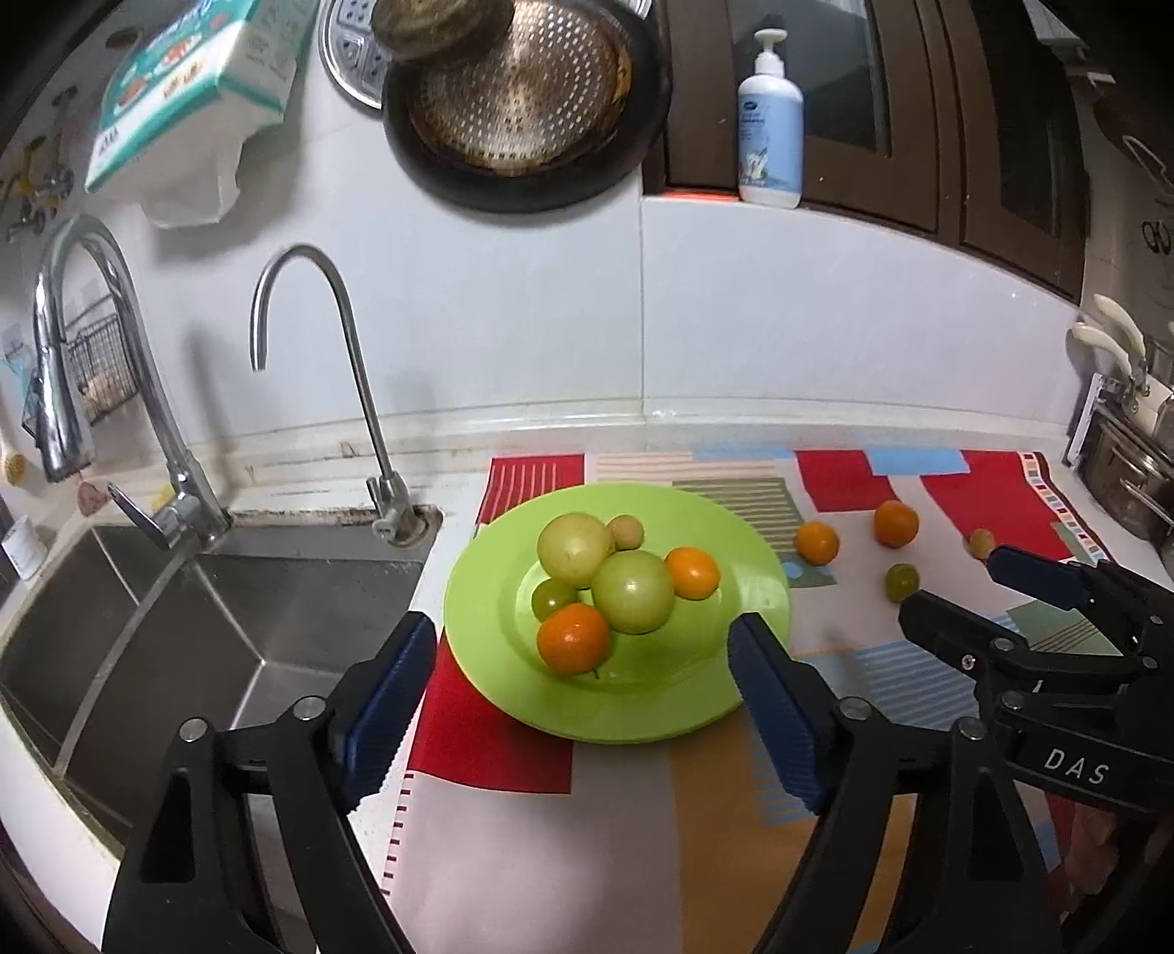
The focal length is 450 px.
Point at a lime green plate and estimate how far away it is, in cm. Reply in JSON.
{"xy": [666, 684], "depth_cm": 22.8}
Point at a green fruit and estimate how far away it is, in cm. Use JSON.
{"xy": [633, 594], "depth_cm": 24.2}
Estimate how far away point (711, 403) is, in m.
0.415
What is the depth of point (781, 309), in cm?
35.7
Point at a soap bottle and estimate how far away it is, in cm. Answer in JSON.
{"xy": [784, 164], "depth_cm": 28.3}
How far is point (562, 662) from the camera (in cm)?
22.4
